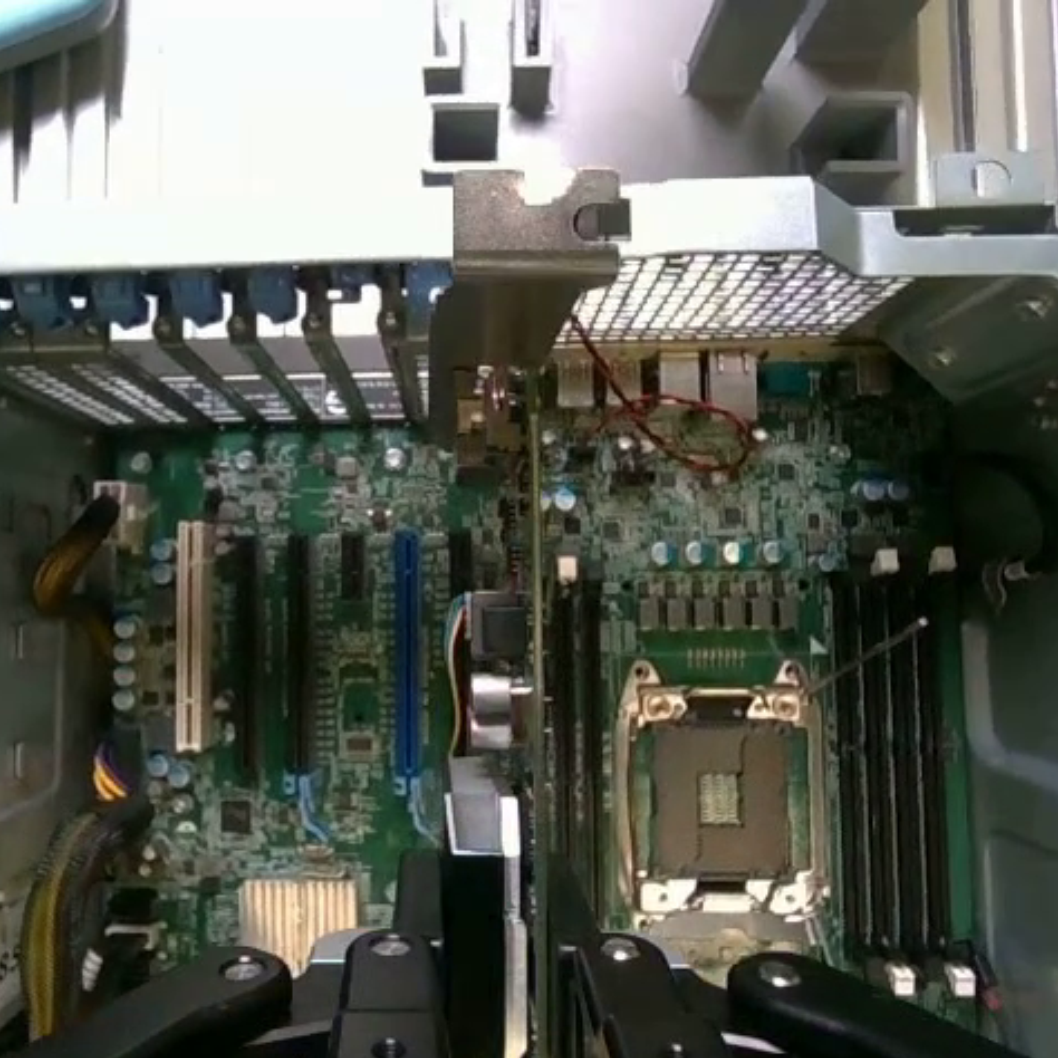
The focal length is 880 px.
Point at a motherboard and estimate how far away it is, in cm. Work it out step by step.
Position in the image: (757, 782)
Edge pixels: (115, 710), (956, 681)
Span in pixels = √((956 - 115)² + (710 - 681)²) = 841 px
True span ≈ 31.7 cm
Depth = focal length × true span / span in pixels = 880 × 31.7 / 841 = 33.2 cm
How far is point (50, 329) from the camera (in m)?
0.238
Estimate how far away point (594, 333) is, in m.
0.298
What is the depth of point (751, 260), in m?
0.232
